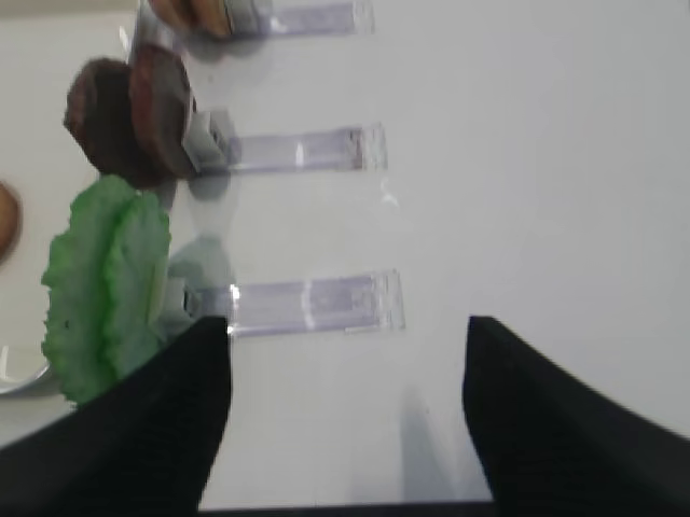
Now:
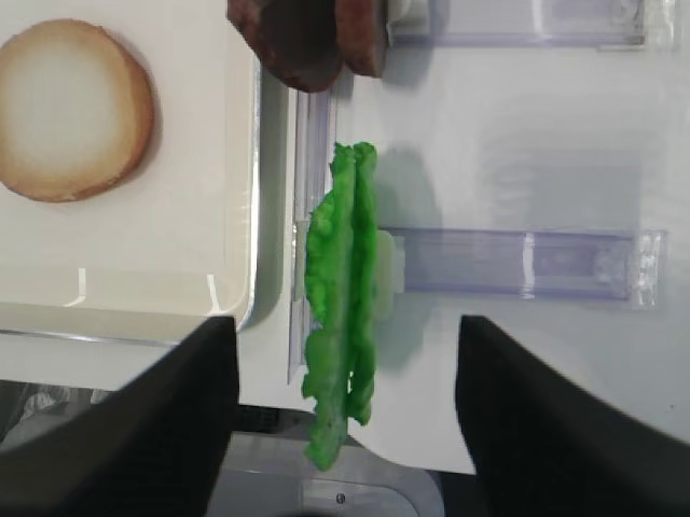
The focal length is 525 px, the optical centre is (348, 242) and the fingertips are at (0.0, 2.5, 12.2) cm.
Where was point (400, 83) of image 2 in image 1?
[207, 197]
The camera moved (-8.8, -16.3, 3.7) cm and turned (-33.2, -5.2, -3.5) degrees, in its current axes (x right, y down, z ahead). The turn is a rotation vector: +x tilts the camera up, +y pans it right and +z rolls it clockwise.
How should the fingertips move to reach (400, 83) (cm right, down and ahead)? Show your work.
In image 1: (207, 197)
Lens distortion: small
With the camera's turn undone = (207, 197) rotated by (33.2, 5.2, 3.5) degrees = (243, -174)
Disparity in y = -174 − 83 = -257 px
Pixels from centre = -174 − 242 = -416 px
Depth = (focal length × move down − pixels from centre × move ahead) / disparity = (525 × (-16.3) − (-416) × 3.7) / (-257) = (-8557.5 − (-1539.2)) / (-257) = -7018.3 / (-257) = 27.3 cm
Right of the camera = (x − centre x) × depth / focal length = (400 − 348) × 27.3 / 525 = 2.7 cm
Down from the camera = (y − centre y) × depth / focal length = (83 − 242) × 27.3 / 525 = -8.3 cm
Offset = (right, down, depth) − fingertips = (2.7, -8.3, 27.3) − (0.0, 2.5, 12.2) = (2.7, -10.8, 15.1) cm
Would closing now pinch that exact spot? no
